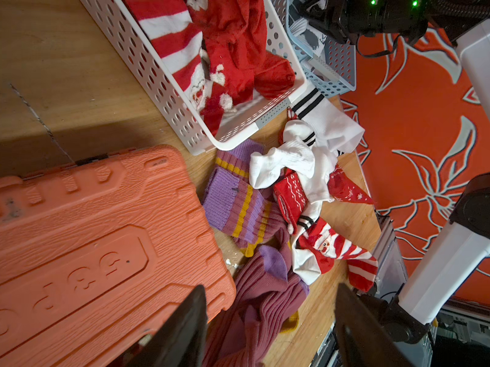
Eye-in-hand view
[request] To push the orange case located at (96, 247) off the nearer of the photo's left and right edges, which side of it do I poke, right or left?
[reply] Right
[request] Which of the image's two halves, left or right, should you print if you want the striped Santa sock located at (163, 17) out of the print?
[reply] Right
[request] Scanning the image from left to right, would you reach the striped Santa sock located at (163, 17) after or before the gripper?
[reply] Before
